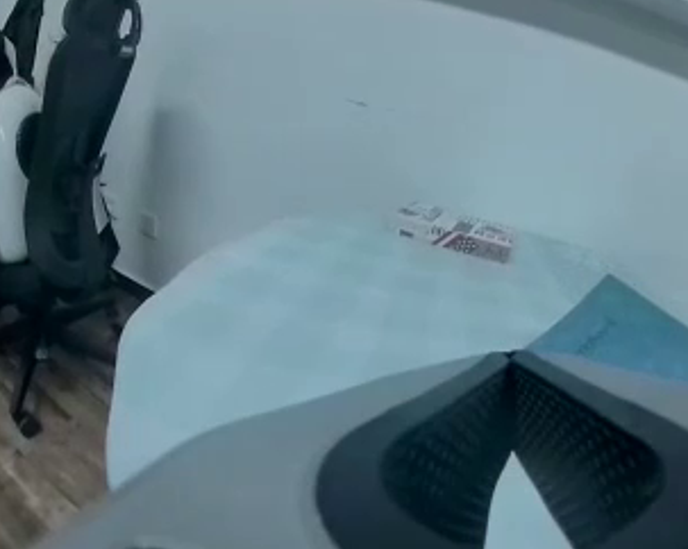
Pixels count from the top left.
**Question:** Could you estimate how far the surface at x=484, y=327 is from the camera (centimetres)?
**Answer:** About 41.7 cm.

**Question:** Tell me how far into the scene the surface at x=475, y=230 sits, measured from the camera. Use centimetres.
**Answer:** About 67.5 cm.

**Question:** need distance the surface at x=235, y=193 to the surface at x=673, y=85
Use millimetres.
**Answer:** About 1426 mm.

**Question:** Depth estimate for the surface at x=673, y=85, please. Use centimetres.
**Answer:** About 53.9 cm.

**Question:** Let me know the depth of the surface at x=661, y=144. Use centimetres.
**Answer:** About 61.6 cm.

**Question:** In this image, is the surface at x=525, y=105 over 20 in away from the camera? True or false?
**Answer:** True.

